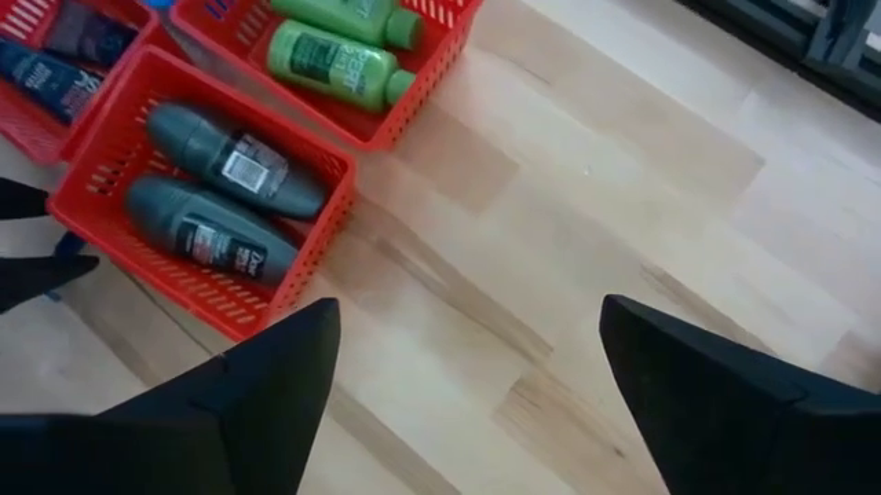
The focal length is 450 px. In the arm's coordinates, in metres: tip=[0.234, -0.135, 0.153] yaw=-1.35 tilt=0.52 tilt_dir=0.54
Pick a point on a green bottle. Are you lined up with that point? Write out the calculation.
Green bottle: pixel (347, 69)
Going straight down, the gripper lands at: (503, 314)
Offset right in the image ≈ -0.089 m
Offset up in the image ≈ 0.145 m
Image right, in the arm's axes = (cos(yaw), sin(yaw)) = (cos(-1.35), sin(-1.35)) = (0.219, -0.976)
Image up, in the arm's axes = (-sin(yaw), cos(yaw)) = (0.976, 0.219)
Move = offset right * image right + offset up * image up = -0.089 * (0.219, -0.976) + 0.145 * (0.976, 0.219) = (0.122, 0.119) m
New position = tip + move = (0.234, -0.135) + (0.122, 0.119) = (0.356, -0.016) m
Length of the move = sqrt(0.122^2 + 0.119^2) = 0.170 m
Lined up (within 0.02 m)? 0.170 >= 0.02, so no
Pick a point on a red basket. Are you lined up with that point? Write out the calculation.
Red basket: pixel (230, 301)
Going straight down, the gripper lands at: (503, 314)
Offset right in the image ≈ -0.152 m
Offset up in the image ≈ 0.007 m
Image right, in the arm's axes = (cos(yaw), sin(yaw)) = (cos(-1.35), sin(-1.35)) = (0.219, -0.976)
Image up, in the arm's axes = (-sin(yaw), cos(yaw)) = (0.976, 0.219)
Move = offset right * image right + offset up * image up = -0.152 * (0.219, -0.976) + 0.007 * (0.976, 0.219) = (-0.026, 0.150) m
New position = tip + move = (0.234, -0.135) + (-0.026, 0.150) = (0.208, 0.015) m
Length of the move = sqrt((-0.026)^2 + 0.150^2) = 0.152 m
Lined up (within 0.02 m)? 0.152 >= 0.02, so no
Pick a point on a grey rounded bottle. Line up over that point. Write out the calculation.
Grey rounded bottle: pixel (194, 224)
Going straight down, the gripper lands at: (503, 314)
Offset right in the image ≈ -0.171 m
Offset up in the image ≈ 0.050 m
Image right, in the arm's axes = (cos(yaw), sin(yaw)) = (cos(-1.35), sin(-1.35)) = (0.219, -0.976)
Image up, in the arm's axes = (-sin(yaw), cos(yaw)) = (0.976, 0.219)
Move = offset right * image right + offset up * image up = -0.171 * (0.219, -0.976) + 0.050 * (0.976, 0.219) = (0.011, 0.178) m
New position = tip + move = (0.234, -0.135) + (0.011, 0.178) = (0.245, 0.043) m
Length of the move = sqrt(0.011^2 + 0.178^2) = 0.178 m
Lined up to begin with (within 0.02 m)? 0.178 >= 0.02, so no
